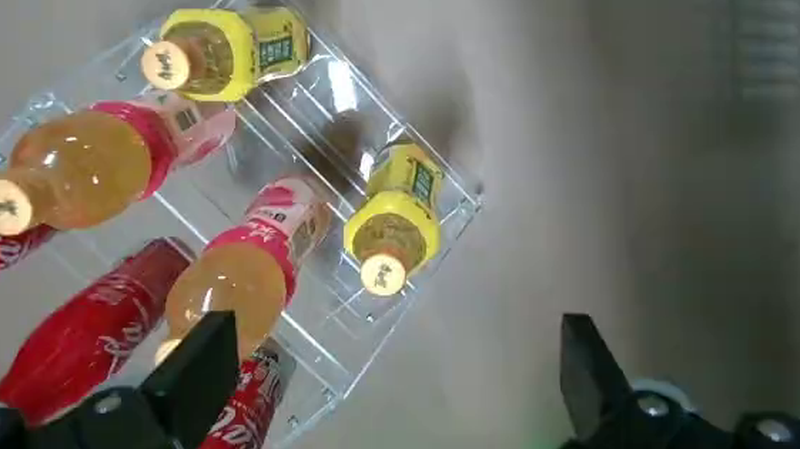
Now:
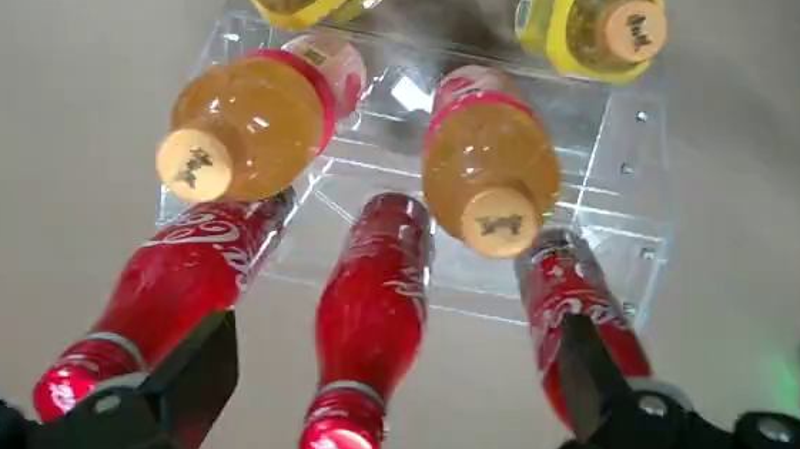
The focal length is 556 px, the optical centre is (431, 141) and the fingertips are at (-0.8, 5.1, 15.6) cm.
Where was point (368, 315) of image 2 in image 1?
[70, 358]
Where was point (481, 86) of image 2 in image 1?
[288, 216]
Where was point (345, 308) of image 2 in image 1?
[57, 341]
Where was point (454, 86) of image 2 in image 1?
[275, 198]
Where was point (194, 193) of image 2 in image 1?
out of view
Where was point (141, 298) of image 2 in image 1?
out of view
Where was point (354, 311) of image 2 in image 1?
[61, 347]
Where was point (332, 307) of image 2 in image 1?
[53, 330]
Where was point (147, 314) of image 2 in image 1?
out of view
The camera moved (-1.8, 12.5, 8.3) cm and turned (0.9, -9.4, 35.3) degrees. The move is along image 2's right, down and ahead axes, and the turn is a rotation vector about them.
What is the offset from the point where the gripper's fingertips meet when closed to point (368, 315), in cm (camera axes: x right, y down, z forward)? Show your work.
Match in image 1: (70, 358)
Lens distortion: small
With the camera's turn undone = (70, 358) rotated by (-0.9, 9.4, -35.3) degrees = (358, 487)
Parallax in y = 487 − 315 = 172 px
Pixels from centre = 487 − 141 = 346 px
Depth = (focal length × move down − pixels from centre × move ahead) / parallax = (556 × 12.5 − 346 × 8.3) / 172 = (6950 − 2871.8) / 172 = 4078.2 / 172 = 23.7 cm
Right of the camera = (x − centre x) × depth / focal length = (368 − 431) × 23.7 / 556 = -2.7 cm
Down from the camera = (y − centre y) × depth / focal length = (315 − 141) × 23.7 / 556 = 7.4 cm
Offset = (right, down, depth) − fingertips = (-2.7, 7.4, 23.7) − (-0.8, 5.1, 15.6) = (-1.9, 2.3, 8.1) cm
Between the fingers? no
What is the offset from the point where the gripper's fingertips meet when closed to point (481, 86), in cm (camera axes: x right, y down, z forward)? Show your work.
Match in image 1: (288, 216)
Lens distortion: small
With the camera's turn undone = (288, 216) rotated by (-0.9, 9.4, -35.3) degrees = (447, 264)
Parallax in y = 264 − 86 = 178 px
Pixels from centre = 264 − 141 = 123 px
Depth = (focal length × move down − pixels from centre × move ahead) / parallax = (556 × 12.5 − 123 × 8.3) / 178 = (6950 − 1020.9) / 178 = 5929.1 / 178 = 33.3 cm
Right of the camera = (x − centre x) × depth / focal length = (481 − 431) × 33.3 / 556 = 3.0 cm
Down from the camera = (y − centre y) × depth / focal length = (86 − 141) × 33.3 / 556 = -3.3 cm
Offset = (right, down, depth) − fingertips = (3.0, -3.3, 33.3) − (-0.8, 5.1, 15.6) = (3.8, -8.4, 17.7) cm
Between the fingers? no
